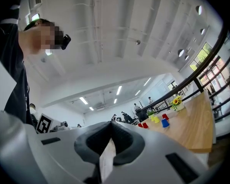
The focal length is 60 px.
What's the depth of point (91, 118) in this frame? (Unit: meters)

5.515 m.

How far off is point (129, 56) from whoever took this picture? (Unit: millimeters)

3064 mm.

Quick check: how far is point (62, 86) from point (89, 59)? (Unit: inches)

59.4 in.

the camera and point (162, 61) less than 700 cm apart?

Yes.

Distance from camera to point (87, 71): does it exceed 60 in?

Yes.

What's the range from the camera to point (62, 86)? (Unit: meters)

1.609 m.

